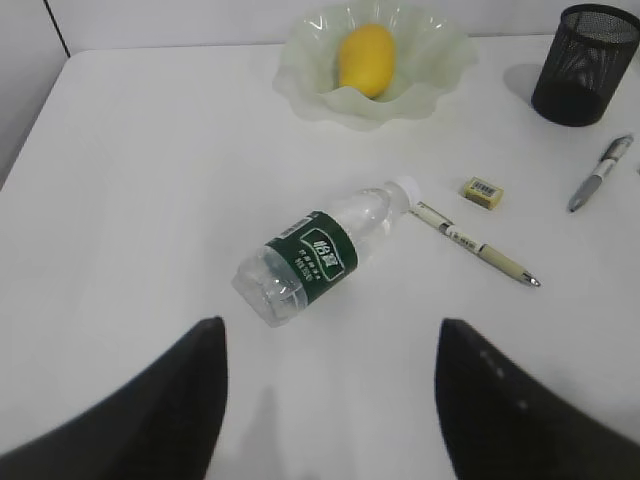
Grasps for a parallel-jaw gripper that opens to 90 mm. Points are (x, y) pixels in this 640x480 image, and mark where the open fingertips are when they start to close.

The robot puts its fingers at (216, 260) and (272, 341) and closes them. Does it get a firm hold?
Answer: No

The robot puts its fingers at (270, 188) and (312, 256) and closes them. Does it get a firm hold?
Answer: No

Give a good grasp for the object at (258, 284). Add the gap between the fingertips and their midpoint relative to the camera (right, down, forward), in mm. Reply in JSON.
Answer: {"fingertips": [[274, 235], [320, 320]], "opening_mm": 90, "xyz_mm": [-19, 42, 387]}

